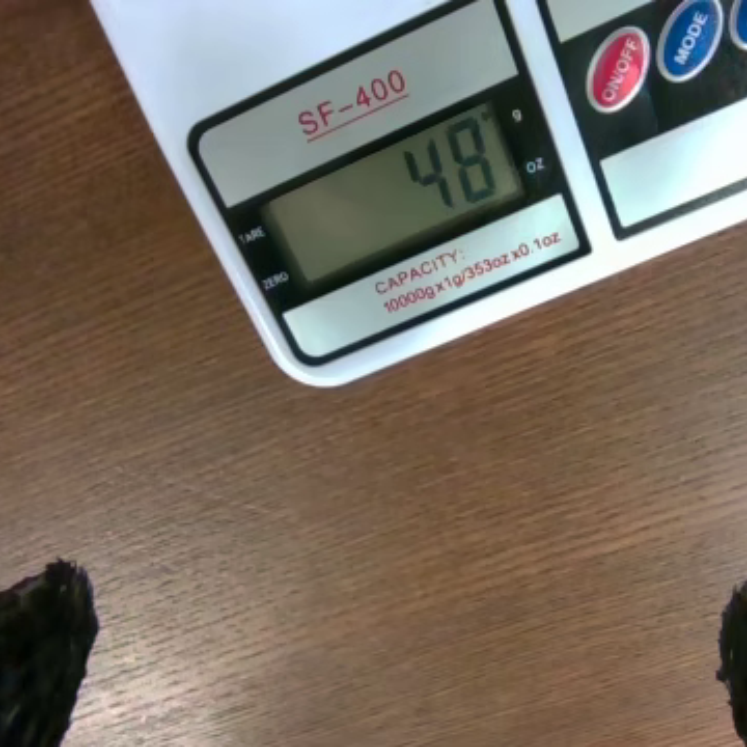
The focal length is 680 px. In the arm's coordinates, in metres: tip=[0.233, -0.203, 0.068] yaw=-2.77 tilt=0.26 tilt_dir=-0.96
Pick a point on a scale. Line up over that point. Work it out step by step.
Scale: at (440, 156)
Where the gripper would land: (435, 447)
Error right in the image ≈ 0.001 m
Error up in the image ≈ 0.068 m
Image right, in the arm's axes = (cos(yaw), sin(yaw)) = (cos(-2.77), sin(-2.77)) = (-0.932, -0.363)
Image up, in the arm's axes = (-sin(yaw), cos(yaw)) = (0.363, -0.932)
Move = error right × image right + error up × image up = 0.001 × (-0.932, -0.363) + 0.068 × (0.363, -0.932) = (0.024, -0.064) m
New position = tip + move = (0.233, -0.203) + (0.024, -0.064) = (0.257, -0.267) m
Length of the move = √(0.024² + (-0.064)²) = 0.068 m
Lined up already (within 0.02 m)? 0.068 ≥ 0.02, so no
